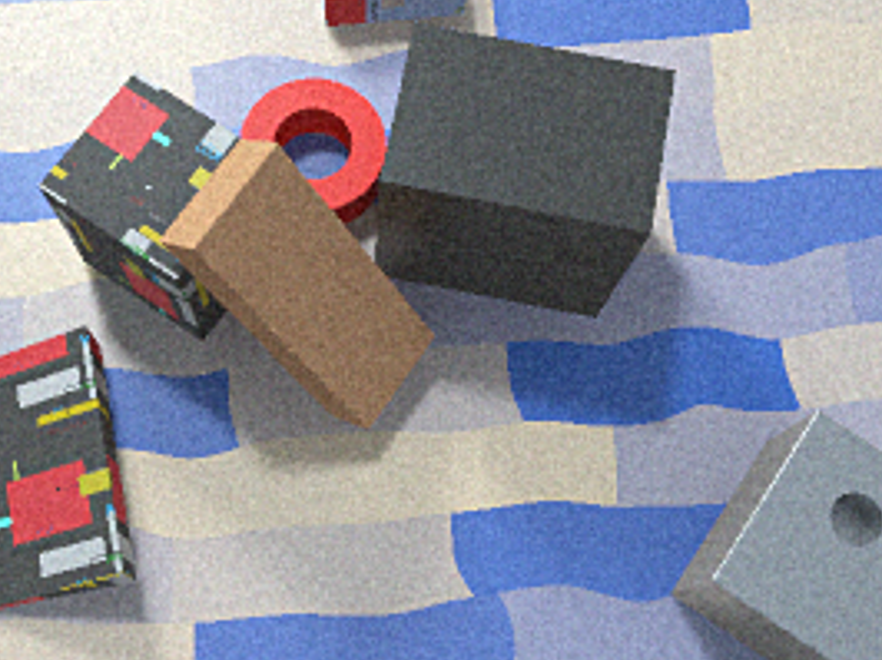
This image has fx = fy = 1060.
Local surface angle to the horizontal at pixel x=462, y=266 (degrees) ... 90
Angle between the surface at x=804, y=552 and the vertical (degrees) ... 90
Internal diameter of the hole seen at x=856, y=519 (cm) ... 1.9
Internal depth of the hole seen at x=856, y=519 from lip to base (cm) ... 1.4
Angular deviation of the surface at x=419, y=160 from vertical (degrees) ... 90
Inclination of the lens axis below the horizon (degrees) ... 70
